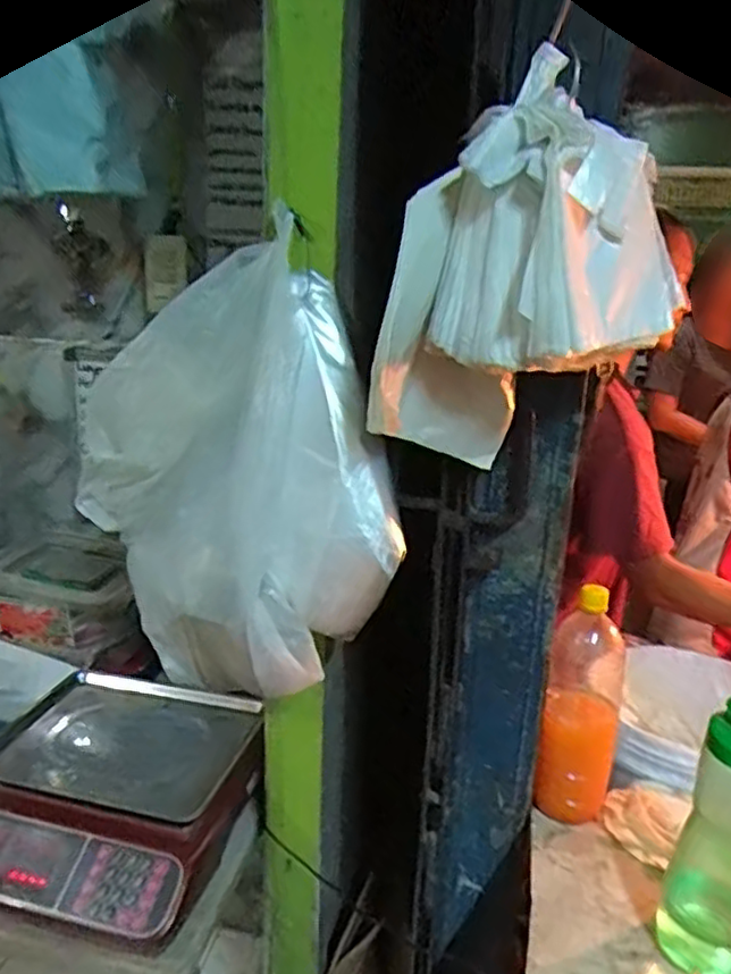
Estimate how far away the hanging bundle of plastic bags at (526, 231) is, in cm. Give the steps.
Endpoints: (642, 141), (389, 437)
Actual size: about 32.4 cm
Size in the image = sqrt((642 - 389)^2 + (437 - 141)^2) = 389 px
Focal length: about 730 px
Depth = focal length * actual size / size in the image = 730 * 32.4 / 389 = 60.8 cm
